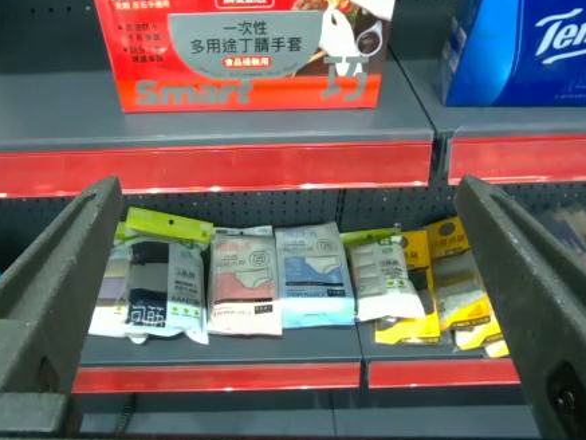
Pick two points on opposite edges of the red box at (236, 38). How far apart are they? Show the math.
Physical span ≈ 23.7 cm
Endpoints: (105, 38), (386, 38)
Apparent span = 386 − 105 = 281 px
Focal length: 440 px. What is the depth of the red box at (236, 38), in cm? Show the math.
Depth = focal length × physical span / apparent span = 440 × 23.7 / 281 = 37.1 cm
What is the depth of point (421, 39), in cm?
53.5
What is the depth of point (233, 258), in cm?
78.3
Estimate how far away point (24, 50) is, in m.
0.519
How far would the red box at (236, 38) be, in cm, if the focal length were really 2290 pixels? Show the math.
Depth = focal length × physical span / apparent span = 2290 × 23.7 / 281 = 193.1 cm
